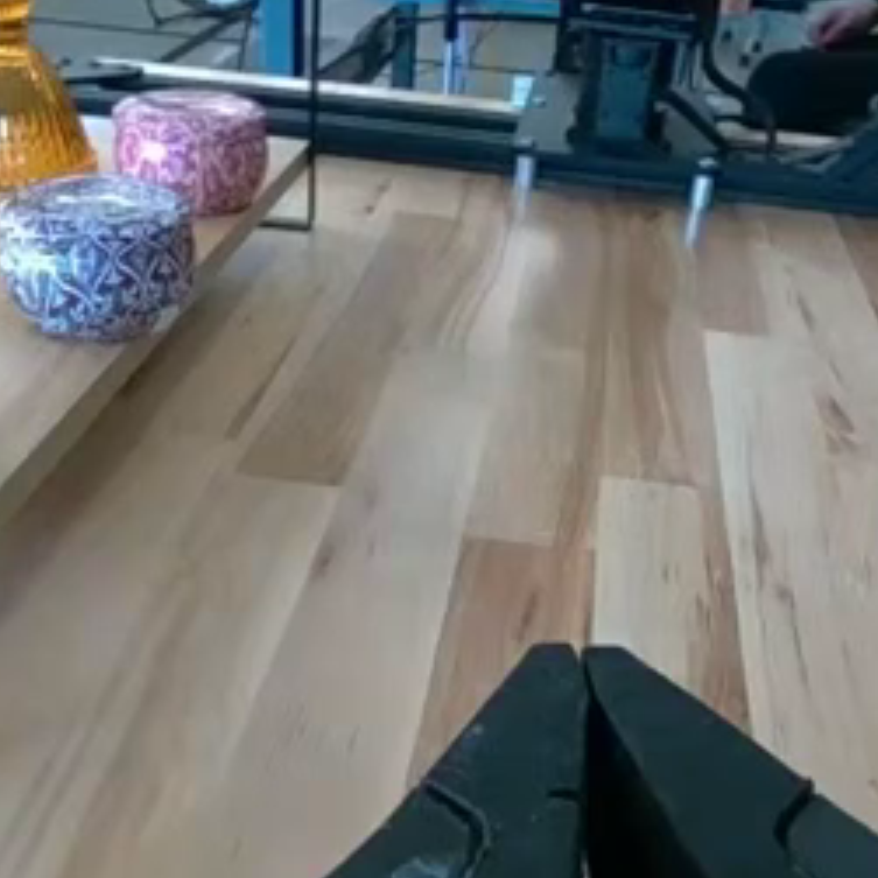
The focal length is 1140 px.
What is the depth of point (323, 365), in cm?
46.7
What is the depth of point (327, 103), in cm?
76.9
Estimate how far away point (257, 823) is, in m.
0.267
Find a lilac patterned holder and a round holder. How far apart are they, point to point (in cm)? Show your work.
Lilac patterned holder: pixel (92, 232), depth ≈ 34.9 cm
Round holder: pixel (190, 131), depth ≈ 45.9 cm
Difference across the image ≈ 7.0 cm
Depth difference = 45.9 - 34.9 = 11.0 cm
Distance = √(difference across the image² + depth difference²) = √(7.0² + 11.0²) = 13.0 cm
